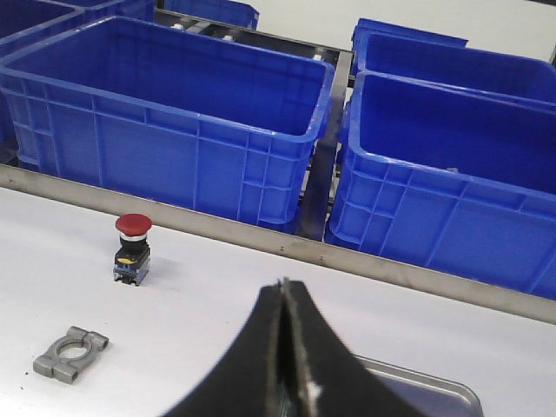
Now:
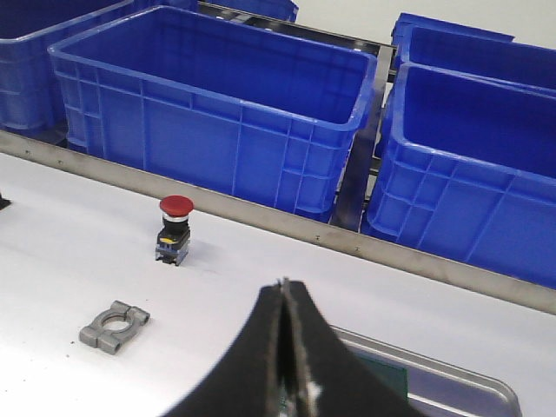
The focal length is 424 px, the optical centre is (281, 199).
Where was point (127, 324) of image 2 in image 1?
[85, 350]
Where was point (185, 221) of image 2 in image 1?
[143, 239]
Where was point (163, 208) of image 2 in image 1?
[120, 227]
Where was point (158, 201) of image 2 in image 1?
[115, 219]
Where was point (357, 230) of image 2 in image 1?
[321, 240]
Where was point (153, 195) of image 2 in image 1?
[111, 211]
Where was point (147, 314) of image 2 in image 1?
[106, 339]
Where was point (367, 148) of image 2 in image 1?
[330, 155]
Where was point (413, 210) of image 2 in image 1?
[374, 218]
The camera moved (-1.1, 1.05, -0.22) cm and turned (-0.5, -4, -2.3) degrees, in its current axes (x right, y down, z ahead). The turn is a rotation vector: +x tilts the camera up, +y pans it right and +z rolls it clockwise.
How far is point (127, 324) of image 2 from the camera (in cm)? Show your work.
Same point in image 1: (85, 350)
Lens distortion: small
Corrected for the turn = (85, 350) rotated by (0.5, 4, 2.3) degrees = (115, 334)
Disparity in x = 115 − 127 = -12 px
Pixels from centre = 115 − 281 = -166 px
Depth = (focal length × move right − pixels from centre × move ahead) / disparity = (424 × (-1.1) − (-166) × (-0.22)) / (-12) = (-466.4 − 36.52) / (-12) = -502.92 / (-12) = 41.9 cm
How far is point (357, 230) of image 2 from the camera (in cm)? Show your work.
Same point in image 1: (321, 240)
Lens distortion: small
Corrected for the turn = (321, 240) rotated by (0.5, 4, 2.3) degrees = (349, 239)
Disparity in y = 239 − 230 = 9 px, too small to triangulate
Estimated depth ≈ 57.2 cm
